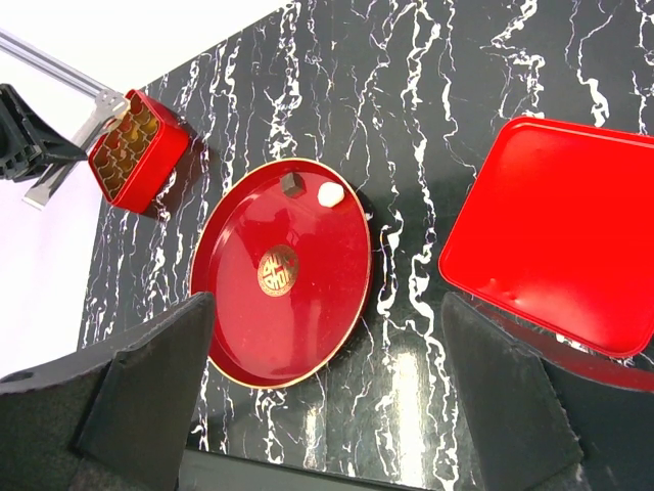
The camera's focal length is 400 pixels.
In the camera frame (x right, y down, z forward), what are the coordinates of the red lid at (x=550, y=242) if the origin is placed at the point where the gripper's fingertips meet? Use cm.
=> (20.7, -2.6, 22.2)
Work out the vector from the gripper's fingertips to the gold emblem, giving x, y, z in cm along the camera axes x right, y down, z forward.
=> (-6.9, 0.8, 38.9)
